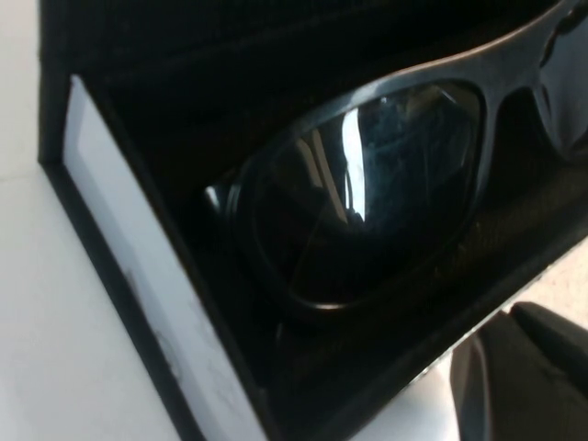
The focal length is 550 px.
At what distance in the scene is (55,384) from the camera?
106 millimetres

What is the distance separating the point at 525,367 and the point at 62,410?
82 millimetres

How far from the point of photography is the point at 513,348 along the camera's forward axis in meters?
0.090

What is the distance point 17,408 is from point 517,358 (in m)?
0.086

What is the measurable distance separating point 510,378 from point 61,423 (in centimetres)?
7.9

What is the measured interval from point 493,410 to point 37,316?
84 millimetres

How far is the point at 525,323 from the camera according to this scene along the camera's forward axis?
10.0 cm

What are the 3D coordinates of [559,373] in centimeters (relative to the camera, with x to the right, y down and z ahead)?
(4.0, 2.2, 8.4)

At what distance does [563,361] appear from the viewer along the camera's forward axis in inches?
3.41

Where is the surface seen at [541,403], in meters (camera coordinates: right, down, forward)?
(0.033, 0.023, 0.074)

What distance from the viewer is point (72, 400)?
106 millimetres

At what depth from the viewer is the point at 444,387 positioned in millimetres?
134

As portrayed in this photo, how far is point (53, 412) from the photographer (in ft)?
0.339

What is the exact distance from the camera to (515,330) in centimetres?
9.7
